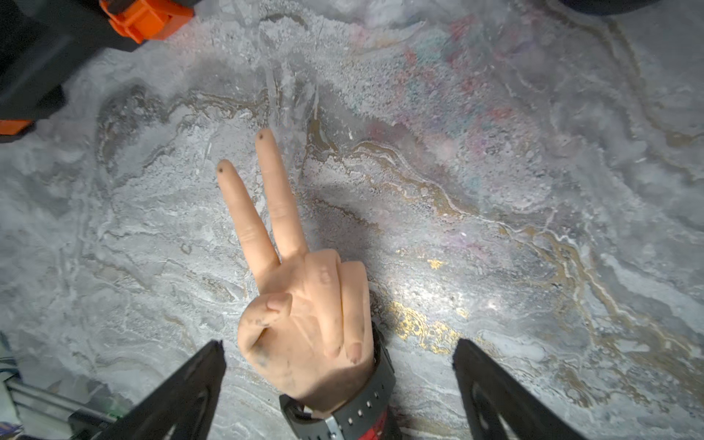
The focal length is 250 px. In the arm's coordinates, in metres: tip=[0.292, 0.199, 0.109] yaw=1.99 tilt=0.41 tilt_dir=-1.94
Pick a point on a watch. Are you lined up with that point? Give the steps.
Watch: at (353, 419)
Going straight down, the gripper lands at: (381, 262)
Offset right in the image ≈ -0.005 m
Offset up in the image ≈ -0.075 m
Image right, in the arm's axes = (cos(yaw), sin(yaw)) = (cos(1.99), sin(1.99)) = (-0.407, 0.913)
Image up, in the arm's axes = (-sin(yaw), cos(yaw)) = (-0.913, -0.407)
Move = offset right × image right + offset up × image up = -0.005 × (-0.407, 0.913) + (-0.075) × (-0.913, -0.407) = (0.071, 0.026) m
Goal = tip + move = (0.292, 0.199) + (0.071, 0.026) = (0.363, 0.225) m
Distance to move = √(0.071² + 0.026²) = 0.076 m
Lined up (within 0.02 m)? 0.076 ≥ 0.02, so no
